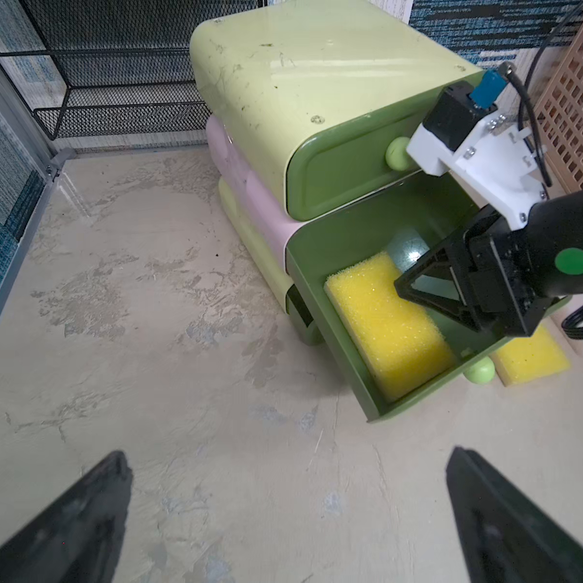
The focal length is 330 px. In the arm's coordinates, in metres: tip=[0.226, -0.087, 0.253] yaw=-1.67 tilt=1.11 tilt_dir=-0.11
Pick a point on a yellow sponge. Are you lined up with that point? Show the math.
Yellow sponge: pixel (528, 359)
Going straight down, the gripper lands at: (291, 517)
Error right in the image ≈ 0.250 m
Error up in the image ≈ 0.126 m
Image right, in the arm's axes = (cos(yaw), sin(yaw)) = (cos(-1.67), sin(-1.67)) = (-0.099, -0.995)
Image up, in the arm's axes = (-sin(yaw), cos(yaw)) = (0.995, -0.099)
Move = error right × image right + error up × image up = 0.250 × (-0.099, -0.995) + 0.126 × (0.995, -0.099) = (0.101, -0.261) m
Target = tip + move = (0.226, -0.087) + (0.101, -0.261) = (0.327, -0.348) m
Distance to move = √(0.101² + (-0.261)²) = 0.280 m
Lined up (within 0.02 m)? 0.280 ≥ 0.02, so no
